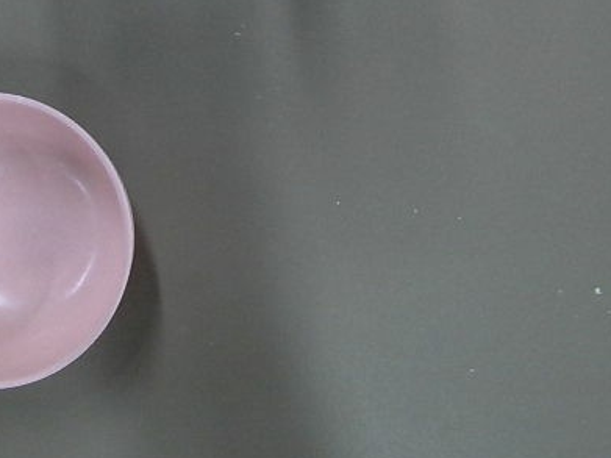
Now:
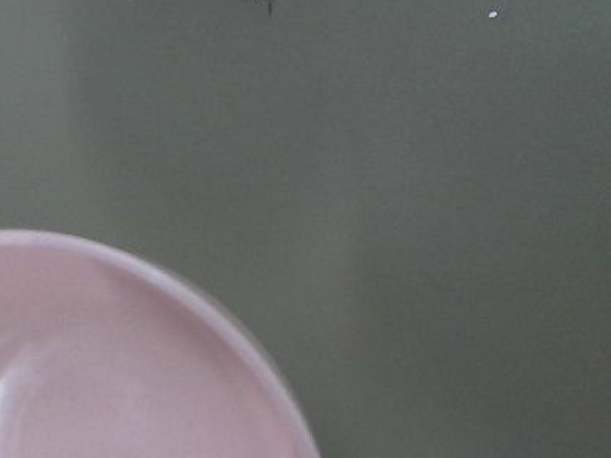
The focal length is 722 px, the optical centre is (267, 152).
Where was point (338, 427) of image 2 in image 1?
out of view
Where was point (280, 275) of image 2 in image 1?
out of view
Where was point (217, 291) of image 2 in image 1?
out of view
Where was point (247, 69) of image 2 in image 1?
out of view
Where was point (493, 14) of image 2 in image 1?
out of view
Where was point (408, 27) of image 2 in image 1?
out of view
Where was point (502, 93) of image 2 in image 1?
out of view
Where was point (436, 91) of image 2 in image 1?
out of view
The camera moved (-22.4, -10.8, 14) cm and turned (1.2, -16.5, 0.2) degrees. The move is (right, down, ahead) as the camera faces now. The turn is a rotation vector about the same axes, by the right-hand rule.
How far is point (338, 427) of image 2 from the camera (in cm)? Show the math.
Match in image 1: out of view, so can't triangulate
Depth by eye ≈ 33.1 cm
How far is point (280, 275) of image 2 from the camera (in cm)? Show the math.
Match in image 1: out of view, so can't triangulate
Depth by eye ≈ 34.3 cm
